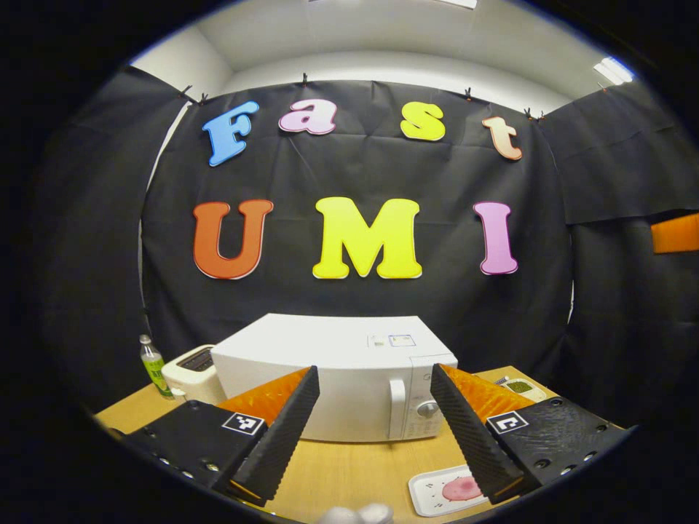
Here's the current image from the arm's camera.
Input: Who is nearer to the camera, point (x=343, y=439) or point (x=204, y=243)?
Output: Point (x=343, y=439) is in front.
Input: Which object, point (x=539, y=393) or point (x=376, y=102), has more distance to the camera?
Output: It would be point (x=376, y=102).
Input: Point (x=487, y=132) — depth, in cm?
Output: It's 70 centimeters away.
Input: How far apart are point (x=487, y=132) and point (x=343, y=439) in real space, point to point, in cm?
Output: Best guess: 120 centimeters.
